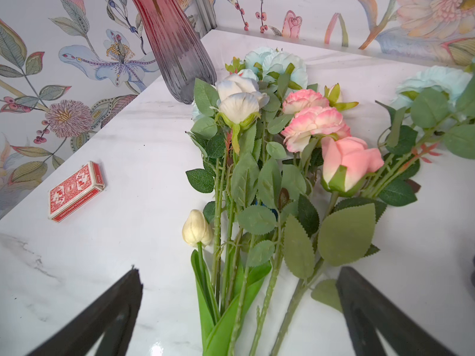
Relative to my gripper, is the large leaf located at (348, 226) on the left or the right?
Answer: Pretty sure it's right.
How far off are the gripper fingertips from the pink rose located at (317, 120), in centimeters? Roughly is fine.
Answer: It measures 18 cm.
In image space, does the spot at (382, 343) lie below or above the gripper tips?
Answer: The spot at (382, 343) appears below the gripper tips in the image.
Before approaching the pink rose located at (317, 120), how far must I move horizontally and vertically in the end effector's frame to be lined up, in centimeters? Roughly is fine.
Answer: To line the gripper up with the pink rose located at (317, 120) in its own frame, it should move 9 cm to the right and 4 cm up.
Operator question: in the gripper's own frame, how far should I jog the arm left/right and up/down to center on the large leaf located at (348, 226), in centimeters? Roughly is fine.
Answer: Shift 11 cm to the right and 5 cm down.
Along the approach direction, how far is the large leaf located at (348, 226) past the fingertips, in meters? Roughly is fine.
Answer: Approx. 0.09 m.
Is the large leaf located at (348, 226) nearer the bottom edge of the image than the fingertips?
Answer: No.
